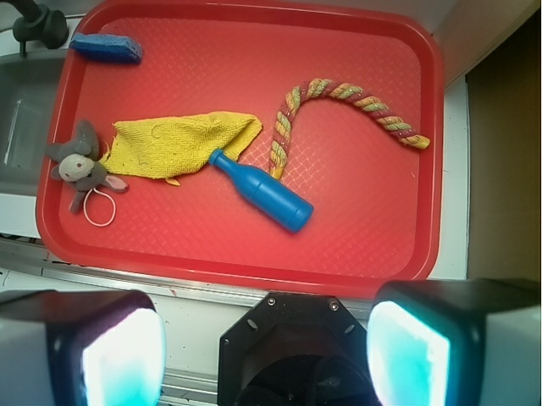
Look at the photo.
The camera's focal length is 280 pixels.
**Find a blue sponge. Give the pixel, then the depth in cm. Return JSON.**
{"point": [107, 46], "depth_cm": 29.5}

**Give the pixel coordinates of the blue bottle. Return JSON.**
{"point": [262, 193]}

**Taking depth into account, what's the distance between the surface at [293, 89] and the surface at [354, 296]? Measure in cm. Return JSON.**
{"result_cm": 21.9}

**Report the depth value at the grey plush toy. Measure in cm. Return JSON.**
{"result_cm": 26.9}

**At which pixel can you see the red tray, and how far away, in cm? Return JSON.**
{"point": [373, 221], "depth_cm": 28.5}

